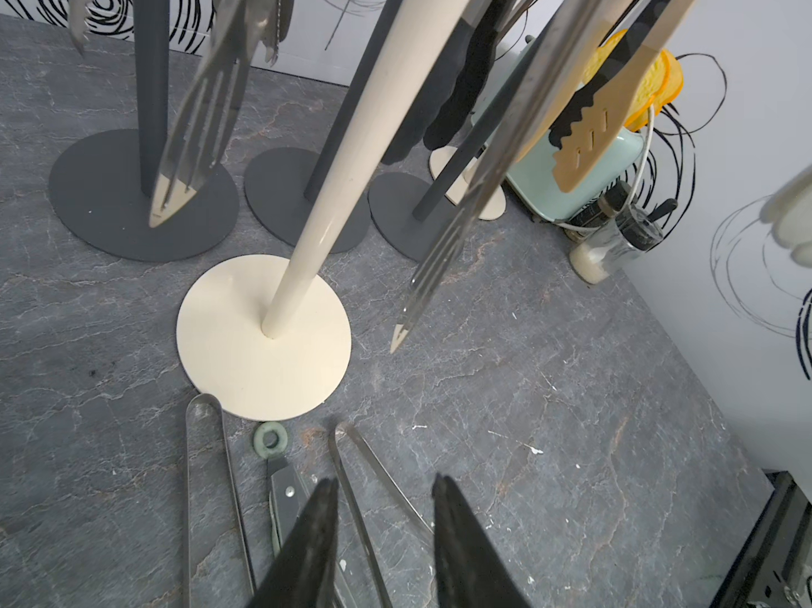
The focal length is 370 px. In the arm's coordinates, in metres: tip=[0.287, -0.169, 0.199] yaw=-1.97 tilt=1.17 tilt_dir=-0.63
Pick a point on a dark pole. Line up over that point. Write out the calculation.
Dark pole: pixel (147, 50)
Spot straight below the gripper: (242, 540)
Gap right in the picture ≈ -0.129 m
Gap up in the picture ≈ 0.230 m
Picture right, in the arm's axes = (cos(yaw), sin(yaw)) = (cos(-1.97), sin(-1.97)) = (-0.389, -0.921)
Picture up, in the arm's axes = (-sin(yaw), cos(yaw)) = (0.921, -0.389)
Move = gap right × picture right + gap up × picture up = -0.129 × (-0.389, -0.921) + 0.230 × (0.921, -0.389) = (0.262, 0.029) m
Goal = tip + move = (0.287, -0.169) + (0.262, 0.029) = (0.549, -0.140) m
Length of the move = √(0.262² + 0.029²) = 0.264 m
Already lined up (within 0.02 m)? 0.264 ≥ 0.02, so no
